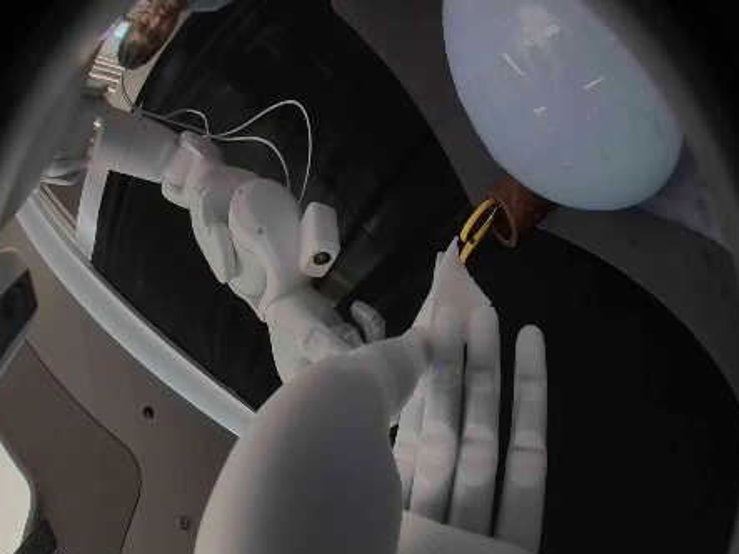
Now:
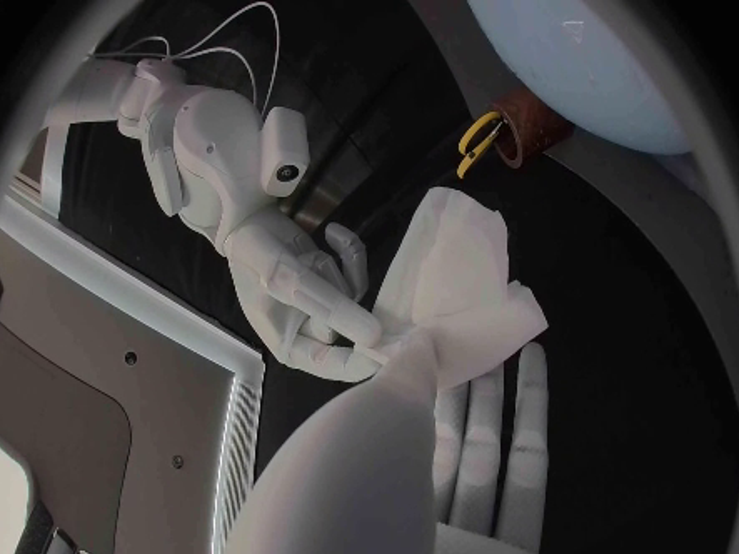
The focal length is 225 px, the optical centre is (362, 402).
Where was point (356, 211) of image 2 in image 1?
[369, 294]
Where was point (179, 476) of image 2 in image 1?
[184, 537]
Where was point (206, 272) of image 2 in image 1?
[225, 343]
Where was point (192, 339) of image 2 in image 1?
[208, 405]
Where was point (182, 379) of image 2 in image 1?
[195, 442]
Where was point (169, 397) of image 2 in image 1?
[181, 457]
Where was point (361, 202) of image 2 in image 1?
[372, 287]
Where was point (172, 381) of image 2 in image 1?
[186, 441]
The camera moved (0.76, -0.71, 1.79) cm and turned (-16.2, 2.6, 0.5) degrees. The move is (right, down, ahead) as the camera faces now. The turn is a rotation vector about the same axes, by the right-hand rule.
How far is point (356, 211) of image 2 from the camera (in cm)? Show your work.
In image 1: (369, 294)
Lens distortion: too large to triangulate
Depth: about 93.3 cm
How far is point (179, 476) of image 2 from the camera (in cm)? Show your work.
In image 1: (184, 537)
Lens distortion: too large to triangulate
Depth: about 91.8 cm
